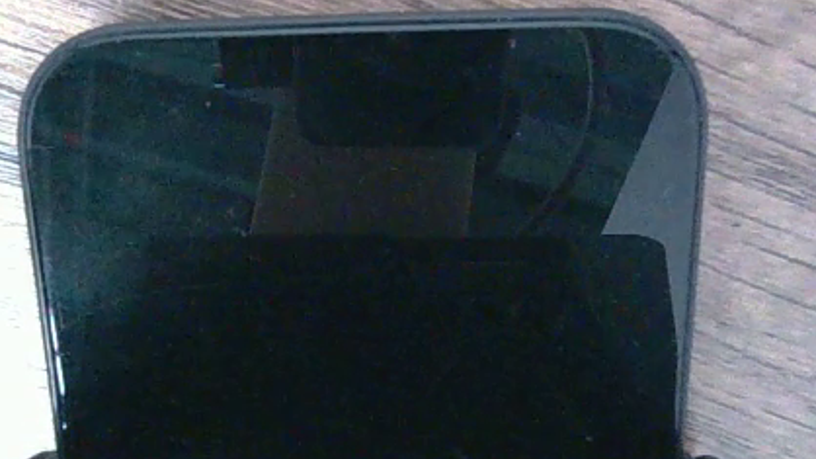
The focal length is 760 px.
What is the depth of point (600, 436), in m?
0.09
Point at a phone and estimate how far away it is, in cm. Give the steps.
Pixel: (364, 264)
Endpoints: (47, 353), (686, 353)
Span in the image = 686 - 47 = 639 px
Actual span ~ 7.2 cm
Depth = focal length * actual span / span in the image = 760 * 7.2 / 639 = 8.6 cm
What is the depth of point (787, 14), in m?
0.08
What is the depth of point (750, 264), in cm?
8.9
